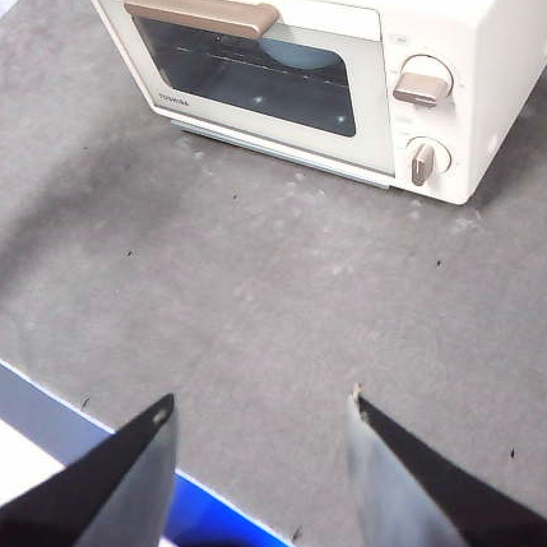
Find the depth of the cream Toshiba oven.

around 16.3in

pointing at the cream Toshiba oven: required horizontal and vertical move

right 3.5in, up 2.4in

